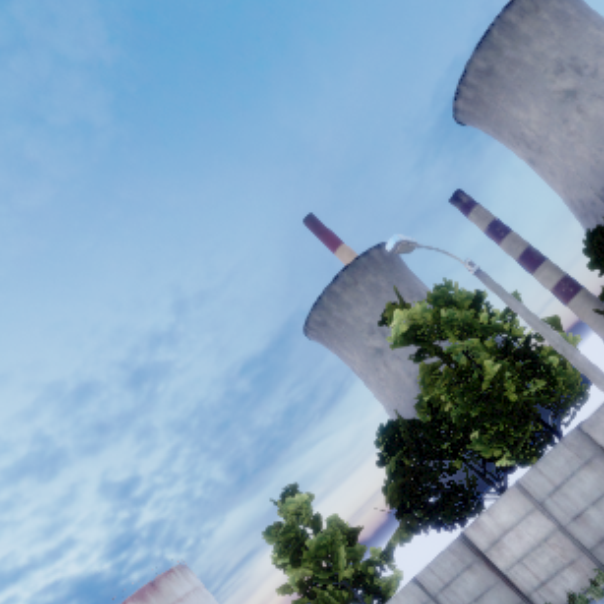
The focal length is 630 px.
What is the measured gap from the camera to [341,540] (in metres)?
28.0

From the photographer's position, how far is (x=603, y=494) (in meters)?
17.0

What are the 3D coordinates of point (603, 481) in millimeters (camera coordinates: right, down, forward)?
(8668, 5150, 16976)

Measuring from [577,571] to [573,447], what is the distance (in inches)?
159

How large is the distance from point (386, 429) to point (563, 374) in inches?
350

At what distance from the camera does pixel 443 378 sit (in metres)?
21.7

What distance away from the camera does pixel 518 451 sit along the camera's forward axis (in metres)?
18.5

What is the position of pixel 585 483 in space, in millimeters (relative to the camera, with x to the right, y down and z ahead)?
(8305, 5298, 17311)

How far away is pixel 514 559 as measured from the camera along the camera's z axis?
19146 millimetres

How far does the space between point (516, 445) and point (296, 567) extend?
12.7 metres

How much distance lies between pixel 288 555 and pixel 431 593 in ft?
27.0

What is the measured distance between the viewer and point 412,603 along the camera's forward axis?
71.6 ft

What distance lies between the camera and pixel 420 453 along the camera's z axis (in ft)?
87.7

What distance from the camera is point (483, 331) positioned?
2006cm

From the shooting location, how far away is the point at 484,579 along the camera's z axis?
19.8 meters

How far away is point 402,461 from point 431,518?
313 cm

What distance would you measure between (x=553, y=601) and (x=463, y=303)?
1014 cm

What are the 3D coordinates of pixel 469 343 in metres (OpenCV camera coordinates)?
(5.58, 1.42, 20.19)
